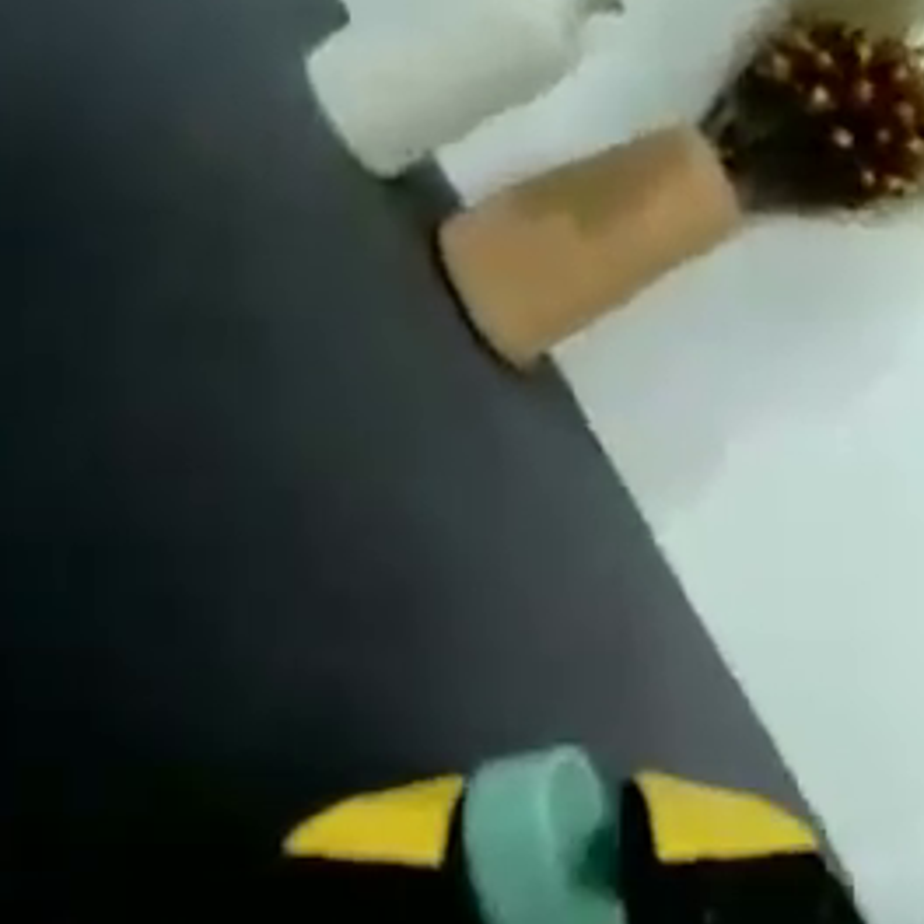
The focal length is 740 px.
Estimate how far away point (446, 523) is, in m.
0.218
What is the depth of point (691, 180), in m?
0.329
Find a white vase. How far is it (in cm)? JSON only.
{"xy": [404, 82], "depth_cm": 28.3}
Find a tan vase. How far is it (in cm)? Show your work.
Position in the image: (575, 239)
Opposite edges: (555, 168), (626, 300)
Apparent size = sqrt((626 - 555)^2 + (300 - 168)^2) = 150 px
True size ≈ 7.4 cm
Distance = focal length * true size / apparent size = 740 * 7.4 / 150 = 36.5 cm
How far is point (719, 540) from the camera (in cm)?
58.0
